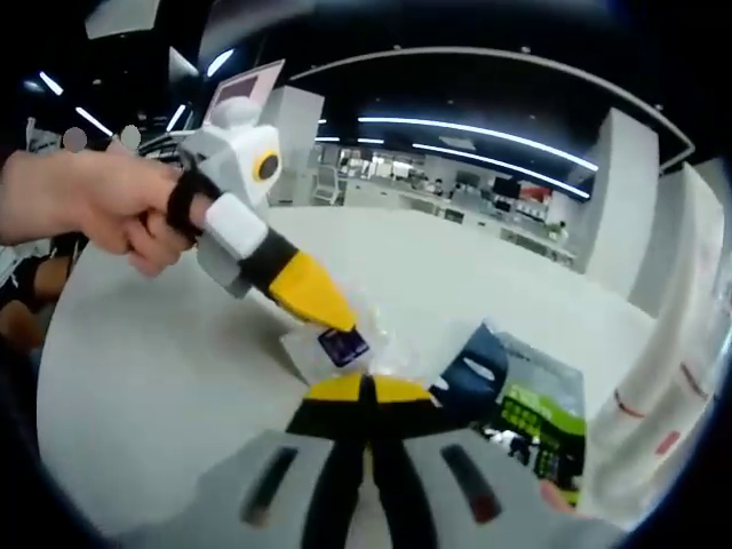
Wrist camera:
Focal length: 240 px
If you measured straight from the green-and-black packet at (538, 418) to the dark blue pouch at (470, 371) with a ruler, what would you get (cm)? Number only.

6.0

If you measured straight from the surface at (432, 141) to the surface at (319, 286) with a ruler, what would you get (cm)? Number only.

577.7

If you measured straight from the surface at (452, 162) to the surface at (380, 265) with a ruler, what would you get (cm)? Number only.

541.0

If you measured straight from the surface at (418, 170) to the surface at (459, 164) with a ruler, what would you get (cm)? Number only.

97.3

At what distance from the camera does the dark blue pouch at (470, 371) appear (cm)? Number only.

14.0

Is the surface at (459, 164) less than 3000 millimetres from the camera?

No

